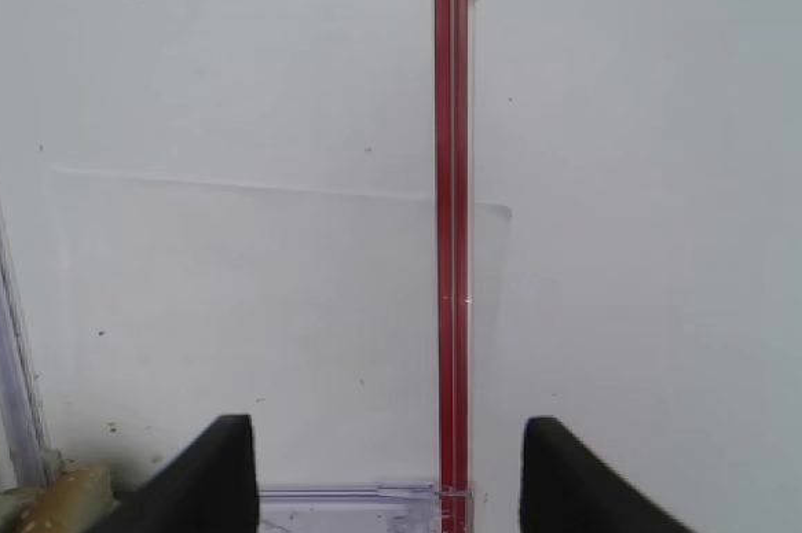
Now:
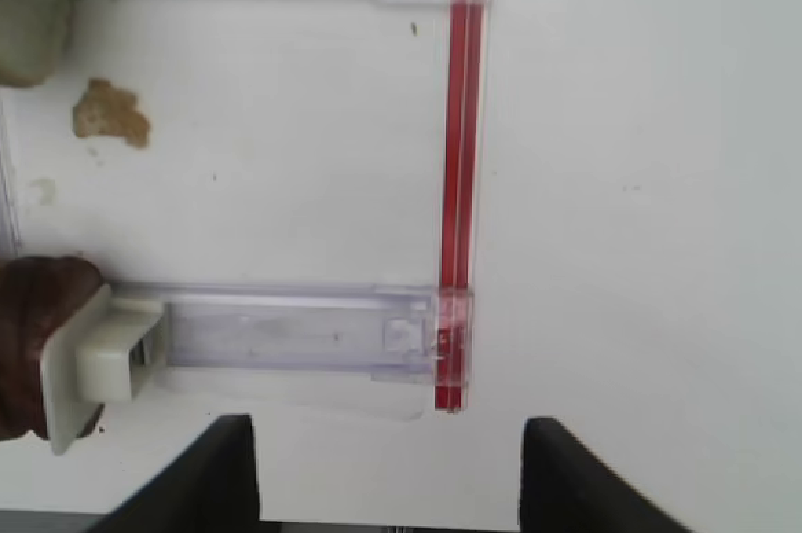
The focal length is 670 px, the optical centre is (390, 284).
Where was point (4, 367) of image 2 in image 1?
out of view
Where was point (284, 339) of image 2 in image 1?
out of view
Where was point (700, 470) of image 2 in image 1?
out of view
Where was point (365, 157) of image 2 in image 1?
out of view
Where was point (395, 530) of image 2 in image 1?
out of view
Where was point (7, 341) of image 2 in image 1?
out of view
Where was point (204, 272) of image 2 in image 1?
out of view
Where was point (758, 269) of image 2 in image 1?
out of view
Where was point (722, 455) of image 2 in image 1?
out of view
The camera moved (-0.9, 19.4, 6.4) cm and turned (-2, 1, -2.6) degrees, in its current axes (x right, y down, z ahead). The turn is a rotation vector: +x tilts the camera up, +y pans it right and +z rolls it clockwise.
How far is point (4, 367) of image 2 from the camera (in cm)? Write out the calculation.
Match in image 1: out of view, so can't triangulate
Depth by eye ≈ 19.8 cm
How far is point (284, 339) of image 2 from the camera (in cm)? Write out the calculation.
Match in image 1: out of view, so can't triangulate
Depth by eye ≈ 25.3 cm
